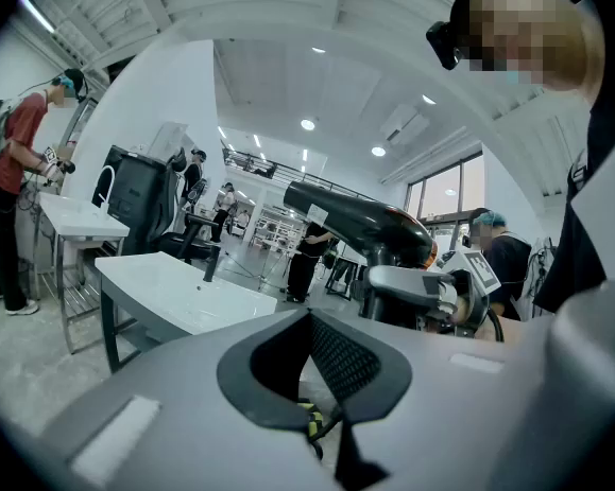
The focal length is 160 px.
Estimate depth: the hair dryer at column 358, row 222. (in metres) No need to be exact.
Approximately 0.21 metres

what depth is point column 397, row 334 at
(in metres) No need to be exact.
Approximately 0.07 metres

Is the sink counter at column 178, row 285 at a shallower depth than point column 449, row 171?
Yep

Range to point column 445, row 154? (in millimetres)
Approximately 3177 millimetres

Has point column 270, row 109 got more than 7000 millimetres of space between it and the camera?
Nope

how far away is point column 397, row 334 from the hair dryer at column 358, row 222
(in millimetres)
Approximately 158 millimetres

